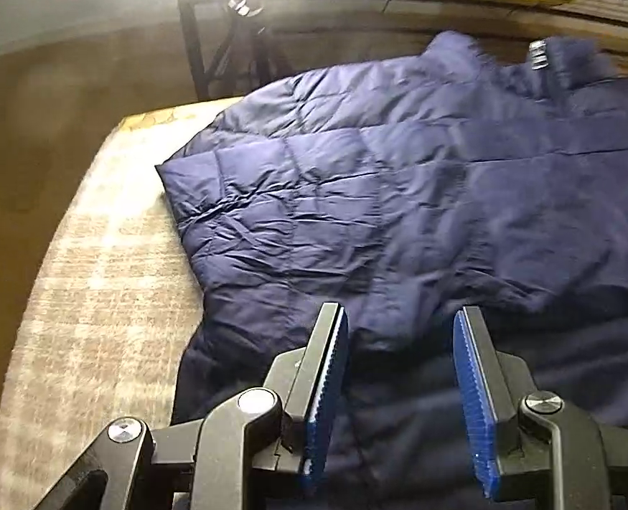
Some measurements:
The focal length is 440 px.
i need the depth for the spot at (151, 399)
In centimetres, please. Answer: 24.4
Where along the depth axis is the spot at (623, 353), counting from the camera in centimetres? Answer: 19.4
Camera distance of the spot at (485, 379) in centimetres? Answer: 8.0
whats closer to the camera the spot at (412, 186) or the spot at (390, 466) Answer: spot at (390, 466)
